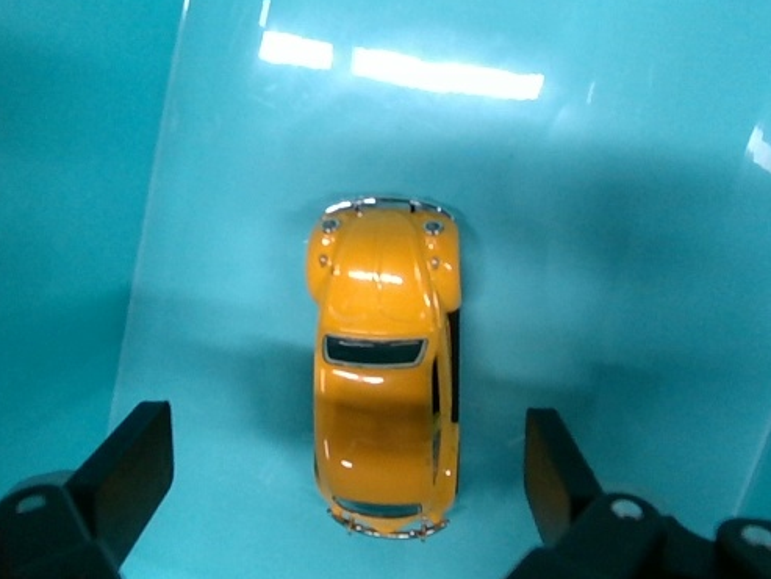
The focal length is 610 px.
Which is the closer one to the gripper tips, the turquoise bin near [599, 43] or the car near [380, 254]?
Between the turquoise bin near [599, 43] and the car near [380, 254], my fingertips are closest to the car.
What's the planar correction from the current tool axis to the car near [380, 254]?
Aligning the claw with the car near [380, 254] in the gripper's own frame takes 0.3 inches to the right and 1.9 inches up.
